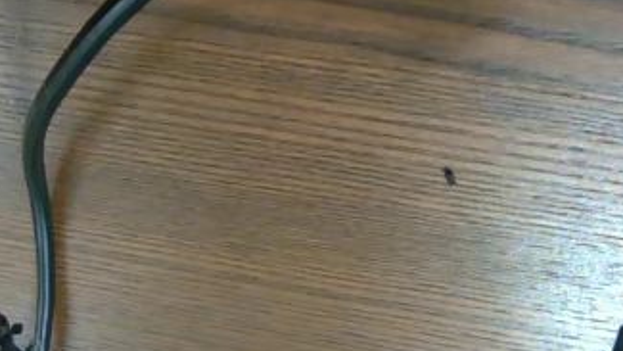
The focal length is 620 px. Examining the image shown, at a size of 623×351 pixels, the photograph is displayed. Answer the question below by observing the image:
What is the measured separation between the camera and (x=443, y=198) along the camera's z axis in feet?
0.48

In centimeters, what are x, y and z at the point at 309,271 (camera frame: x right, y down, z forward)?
(0.0, 2.4, 16.4)

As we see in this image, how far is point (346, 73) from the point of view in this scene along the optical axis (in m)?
0.13

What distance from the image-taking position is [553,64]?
0.13 meters

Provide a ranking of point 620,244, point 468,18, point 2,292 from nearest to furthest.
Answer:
point 468,18 < point 620,244 < point 2,292

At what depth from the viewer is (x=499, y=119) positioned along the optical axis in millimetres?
134

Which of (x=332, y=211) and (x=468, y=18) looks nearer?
(x=468, y=18)

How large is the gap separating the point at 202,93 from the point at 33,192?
55 millimetres

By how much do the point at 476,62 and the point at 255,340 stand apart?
10.0 centimetres

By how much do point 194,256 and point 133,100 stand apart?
4.6 centimetres

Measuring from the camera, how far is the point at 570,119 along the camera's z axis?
132mm

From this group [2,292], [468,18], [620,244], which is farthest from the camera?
[2,292]

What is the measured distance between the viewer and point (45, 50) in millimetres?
141

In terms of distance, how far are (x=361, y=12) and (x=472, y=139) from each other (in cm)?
3.8

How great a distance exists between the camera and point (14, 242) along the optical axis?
174 mm

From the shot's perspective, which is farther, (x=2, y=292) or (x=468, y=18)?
(x=2, y=292)

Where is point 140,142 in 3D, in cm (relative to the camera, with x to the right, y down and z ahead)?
(-4.1, -0.8, 15.0)

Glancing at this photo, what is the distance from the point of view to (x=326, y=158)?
0.477 feet

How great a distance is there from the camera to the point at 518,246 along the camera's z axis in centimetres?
15.1

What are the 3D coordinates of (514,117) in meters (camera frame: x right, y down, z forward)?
(0.044, -0.013, 0.134)

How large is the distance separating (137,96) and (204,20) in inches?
1.03

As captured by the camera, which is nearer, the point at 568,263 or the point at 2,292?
the point at 568,263

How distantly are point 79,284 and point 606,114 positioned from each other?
0.469ft
